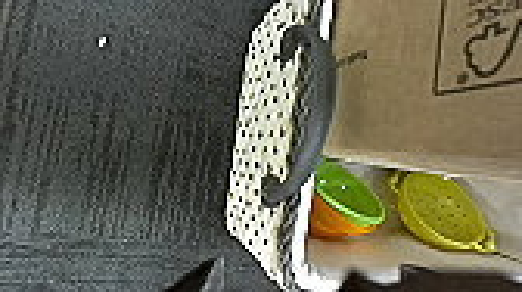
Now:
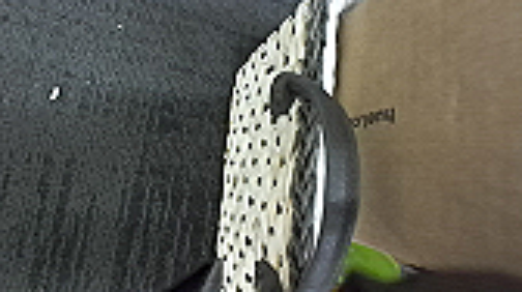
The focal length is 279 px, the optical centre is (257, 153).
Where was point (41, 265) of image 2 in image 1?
[95, 179]
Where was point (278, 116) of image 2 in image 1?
[285, 62]
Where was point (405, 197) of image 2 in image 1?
[368, 109]
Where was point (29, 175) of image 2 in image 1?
[84, 108]
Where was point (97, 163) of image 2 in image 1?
[136, 102]
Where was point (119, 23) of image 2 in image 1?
out of view
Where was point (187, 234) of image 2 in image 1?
[207, 166]
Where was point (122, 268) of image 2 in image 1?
[155, 188]
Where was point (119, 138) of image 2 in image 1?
[153, 82]
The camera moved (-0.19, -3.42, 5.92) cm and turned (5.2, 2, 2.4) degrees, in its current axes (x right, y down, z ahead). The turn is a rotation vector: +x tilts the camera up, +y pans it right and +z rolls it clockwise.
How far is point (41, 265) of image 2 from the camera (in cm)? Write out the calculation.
Same point in image 1: (95, 179)
Lens distortion: small
Corrected for the turn = (95, 179) rotated by (-5.2, -2, -2.4) degrees = (81, 213)
Parallax in y = 213 - 265 = -52 px
Pixels from centre = 213 - 153 = 60 px
Depth = (focal length × move down - pixels from centre × move ahead) / parallax = (279 × (-3.42) - 60 × 5.92) / (-52) = (-954.18 - 355.2) / (-52) = -1309.38 / (-52) = 25.2 cm
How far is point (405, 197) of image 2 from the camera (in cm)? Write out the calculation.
Same point in image 1: (368, 109)
Lens distortion: small
Corrected for the turn = (368, 109) rotated by (-5.2, -2, -2.4) degrees = (354, 131)
Parallax in y = 131 - 197 = -66 px
Pixels from centre = 131 - 153 = -22 px
Depth = (focal length × move down - pixels from centre × move ahead) / parallax = (279 × (-3.42) - (-22) × 5.92) / (-66) = (-954.18 - (-130.24)) / (-66) = -823.94 / (-66) = 12.5 cm
